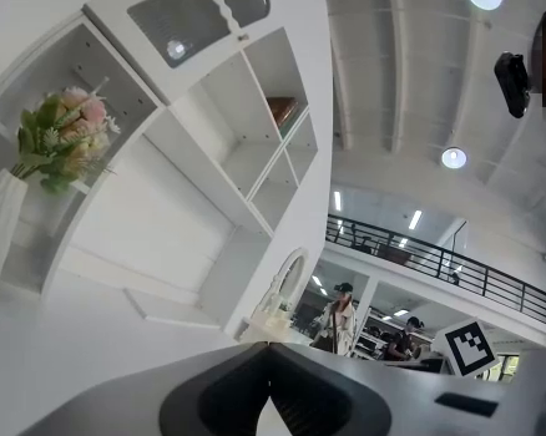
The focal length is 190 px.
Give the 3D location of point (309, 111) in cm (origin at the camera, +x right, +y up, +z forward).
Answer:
(19.4, 57.2, 96.1)

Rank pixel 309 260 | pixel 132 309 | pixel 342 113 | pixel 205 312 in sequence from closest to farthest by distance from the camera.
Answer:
pixel 132 309
pixel 205 312
pixel 309 260
pixel 342 113

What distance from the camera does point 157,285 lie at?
27.31 inches

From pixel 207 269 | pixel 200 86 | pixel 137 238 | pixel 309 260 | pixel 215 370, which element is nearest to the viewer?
pixel 215 370

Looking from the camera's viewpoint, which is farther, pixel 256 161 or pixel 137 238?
pixel 256 161

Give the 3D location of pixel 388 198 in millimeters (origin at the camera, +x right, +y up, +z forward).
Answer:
(3413, 664, 5201)

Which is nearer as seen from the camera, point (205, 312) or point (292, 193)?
point (205, 312)

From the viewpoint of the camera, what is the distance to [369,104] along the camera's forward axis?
4865 millimetres

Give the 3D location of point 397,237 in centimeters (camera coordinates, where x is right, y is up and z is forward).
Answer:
(333.6, -42.1, 456.1)

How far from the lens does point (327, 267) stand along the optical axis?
190.57 inches

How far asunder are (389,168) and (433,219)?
201.1 centimetres

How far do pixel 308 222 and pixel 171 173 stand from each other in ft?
5.133

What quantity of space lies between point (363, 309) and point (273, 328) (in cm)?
316.5

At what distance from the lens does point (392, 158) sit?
5.509 meters

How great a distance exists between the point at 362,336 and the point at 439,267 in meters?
2.614

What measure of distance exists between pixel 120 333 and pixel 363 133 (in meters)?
7.000

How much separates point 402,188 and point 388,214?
866 mm

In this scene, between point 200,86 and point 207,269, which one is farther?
point 207,269

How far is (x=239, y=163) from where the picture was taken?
833 millimetres

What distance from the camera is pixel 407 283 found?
11.863ft

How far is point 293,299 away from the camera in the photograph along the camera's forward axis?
2165mm

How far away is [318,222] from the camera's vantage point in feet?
7.623

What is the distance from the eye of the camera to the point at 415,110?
4.377m
